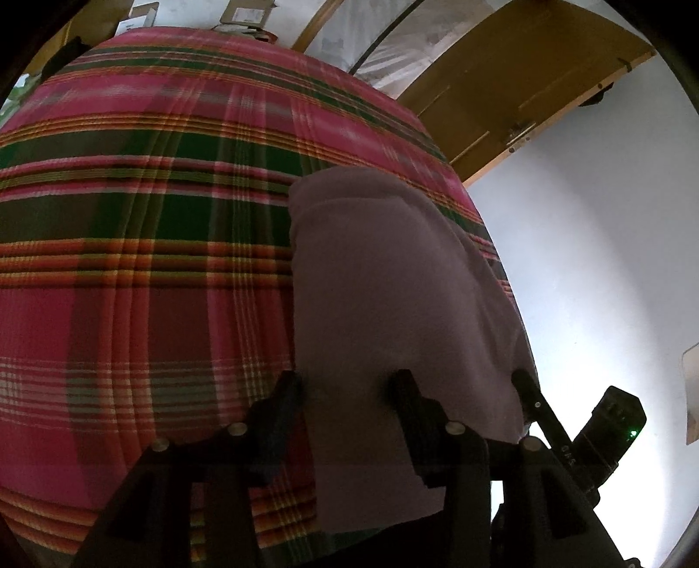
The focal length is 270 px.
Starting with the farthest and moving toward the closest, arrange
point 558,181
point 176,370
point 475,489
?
point 558,181 → point 176,370 → point 475,489

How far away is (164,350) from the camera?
111mm

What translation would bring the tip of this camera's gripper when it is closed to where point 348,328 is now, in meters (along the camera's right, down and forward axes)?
(0.001, -0.023, 0.002)

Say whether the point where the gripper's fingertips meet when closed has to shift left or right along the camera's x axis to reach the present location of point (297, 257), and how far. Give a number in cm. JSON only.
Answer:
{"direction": "left", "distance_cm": 2.9}

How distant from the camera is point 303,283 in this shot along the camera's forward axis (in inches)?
5.74

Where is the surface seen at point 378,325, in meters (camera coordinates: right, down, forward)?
(0.016, 0.010, 0.134)

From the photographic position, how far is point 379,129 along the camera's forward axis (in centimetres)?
36.5

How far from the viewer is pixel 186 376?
4.44 inches

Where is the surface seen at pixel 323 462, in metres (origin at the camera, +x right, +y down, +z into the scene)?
(-0.012, 0.080, 0.120)

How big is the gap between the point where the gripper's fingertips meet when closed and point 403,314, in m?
0.043

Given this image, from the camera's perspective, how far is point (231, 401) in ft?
0.398

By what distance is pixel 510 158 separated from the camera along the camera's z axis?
101.4cm

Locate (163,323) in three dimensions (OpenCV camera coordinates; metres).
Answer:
(-0.095, 0.009, 0.115)

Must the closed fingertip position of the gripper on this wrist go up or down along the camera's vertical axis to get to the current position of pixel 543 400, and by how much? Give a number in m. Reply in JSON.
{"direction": "down", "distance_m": 0.054}

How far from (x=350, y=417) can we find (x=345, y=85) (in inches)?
22.19

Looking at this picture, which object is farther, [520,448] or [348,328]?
[348,328]

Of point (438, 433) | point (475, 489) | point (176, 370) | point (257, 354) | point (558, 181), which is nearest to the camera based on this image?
point (475, 489)

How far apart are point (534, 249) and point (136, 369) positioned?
133.1 centimetres

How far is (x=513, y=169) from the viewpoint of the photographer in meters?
1.014

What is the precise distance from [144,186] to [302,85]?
1.040 feet

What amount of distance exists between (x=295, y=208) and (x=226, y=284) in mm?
67

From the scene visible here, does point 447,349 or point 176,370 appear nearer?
point 176,370

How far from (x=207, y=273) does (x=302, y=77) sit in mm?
397

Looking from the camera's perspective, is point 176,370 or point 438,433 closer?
point 438,433

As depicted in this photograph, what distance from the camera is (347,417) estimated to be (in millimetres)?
122

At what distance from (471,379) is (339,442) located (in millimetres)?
87

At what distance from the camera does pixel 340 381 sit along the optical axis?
126 millimetres
